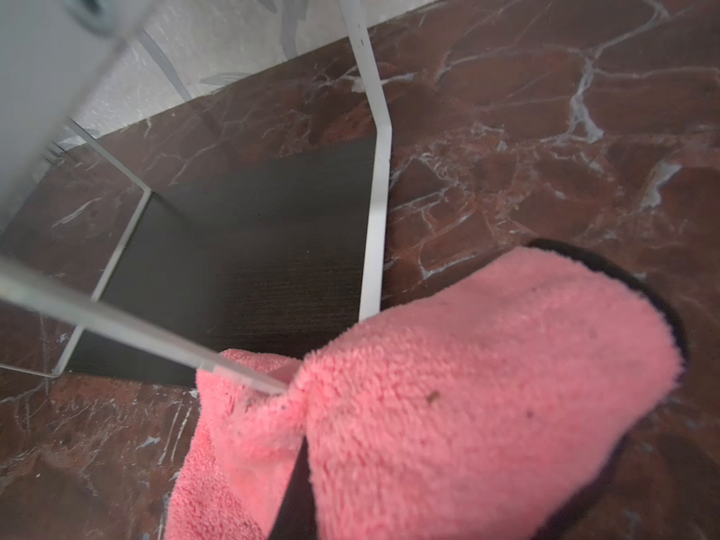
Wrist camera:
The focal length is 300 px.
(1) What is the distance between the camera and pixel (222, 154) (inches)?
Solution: 13.5
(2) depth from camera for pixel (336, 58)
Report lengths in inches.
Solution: 14.0
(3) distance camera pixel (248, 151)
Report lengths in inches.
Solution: 12.9
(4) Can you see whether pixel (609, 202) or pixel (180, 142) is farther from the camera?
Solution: pixel (180, 142)
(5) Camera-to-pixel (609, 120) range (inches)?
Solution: 8.1
